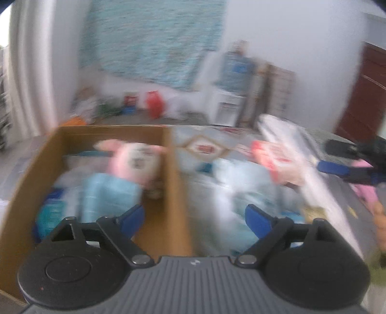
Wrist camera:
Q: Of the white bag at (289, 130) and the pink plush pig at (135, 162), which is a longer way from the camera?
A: white bag
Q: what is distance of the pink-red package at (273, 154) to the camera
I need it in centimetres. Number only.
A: 53.7
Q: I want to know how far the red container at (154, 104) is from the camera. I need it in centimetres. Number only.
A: 166.4
